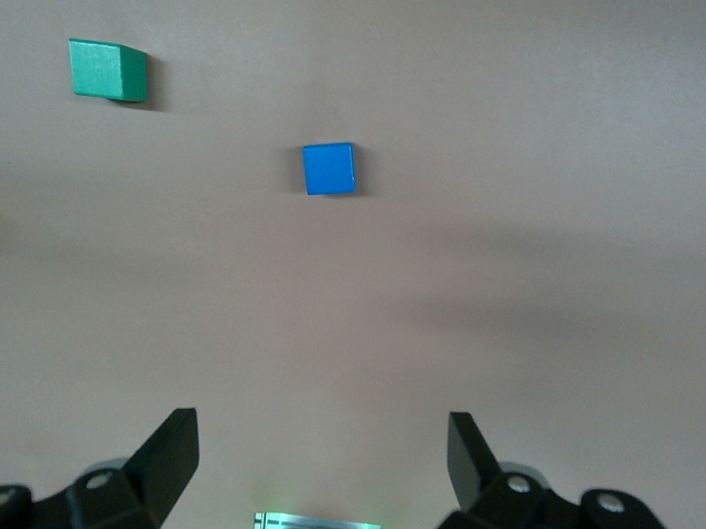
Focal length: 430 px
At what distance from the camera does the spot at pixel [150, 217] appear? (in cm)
Roughly 49.7 centimetres from the viewpoint.

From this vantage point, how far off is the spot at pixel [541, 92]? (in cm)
It's roughly 45.0 centimetres from the lens.

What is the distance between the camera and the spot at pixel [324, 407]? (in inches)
Roughly 22.8 inches.

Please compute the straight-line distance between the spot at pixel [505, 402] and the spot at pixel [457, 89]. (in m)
The distance is about 0.402 metres.

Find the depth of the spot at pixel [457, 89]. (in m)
0.451 metres.

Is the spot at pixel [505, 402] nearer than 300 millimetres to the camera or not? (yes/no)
No

